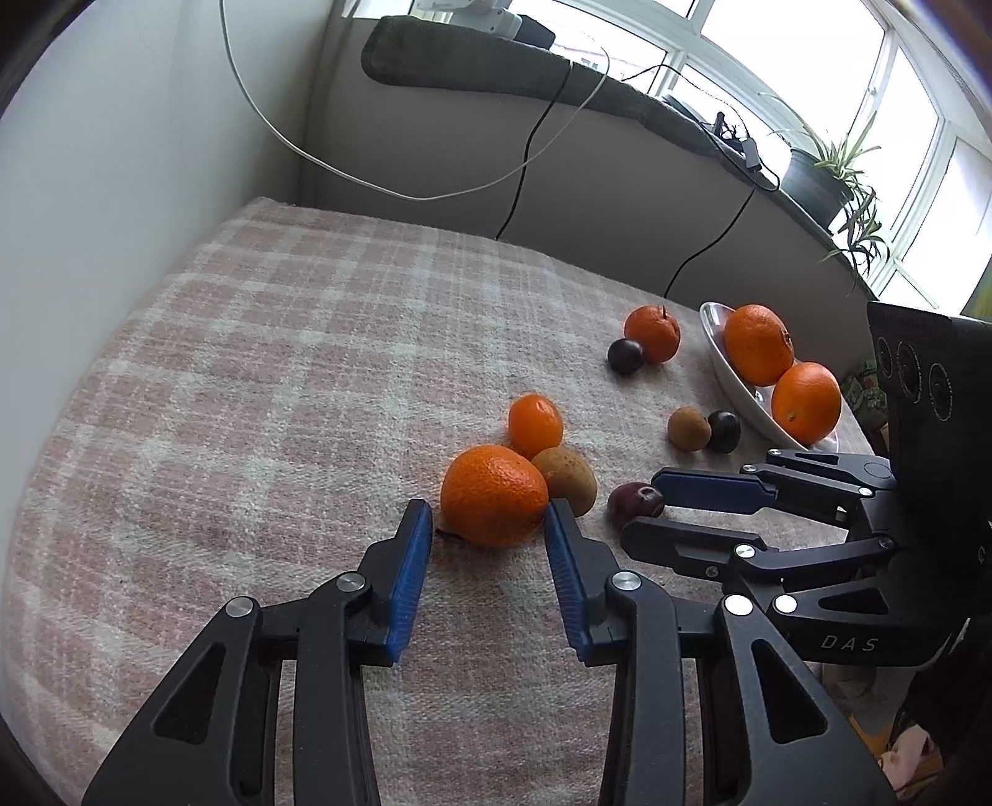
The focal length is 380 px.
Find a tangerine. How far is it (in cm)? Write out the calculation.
Position in the image: (535, 426)
Edges: (509, 436), (558, 412)
Size in the image = sqrt((558 - 509)^2 + (436 - 412)^2) = 55 px
Real size: about 2.4 cm
Distance from the camera = focal length * real size / size in the image = 380 * 2.4 / 55 = 16.6 cm
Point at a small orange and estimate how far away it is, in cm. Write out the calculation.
Position in the image: (494, 496)
Edges: (447, 470), (538, 524)
Size in the image = sqrt((538 - 447)^2 + (524 - 470)^2) = 106 px
Real size: about 3.5 cm
Distance from the camera = focal length * real size / size in the image = 380 * 3.5 / 106 = 12.5 cm
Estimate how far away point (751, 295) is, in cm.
49.3
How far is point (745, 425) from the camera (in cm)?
24.9
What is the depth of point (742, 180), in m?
0.354
